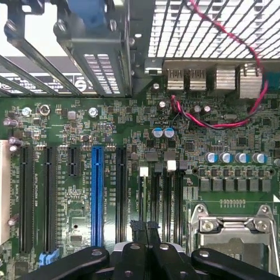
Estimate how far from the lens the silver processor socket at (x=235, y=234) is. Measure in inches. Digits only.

7.7

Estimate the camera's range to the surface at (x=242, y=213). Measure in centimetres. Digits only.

20.3

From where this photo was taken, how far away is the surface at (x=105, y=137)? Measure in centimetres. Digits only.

20.2

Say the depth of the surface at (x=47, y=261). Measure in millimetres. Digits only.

185

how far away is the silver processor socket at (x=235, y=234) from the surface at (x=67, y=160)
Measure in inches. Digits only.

6.1

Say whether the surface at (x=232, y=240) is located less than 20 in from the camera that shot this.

yes

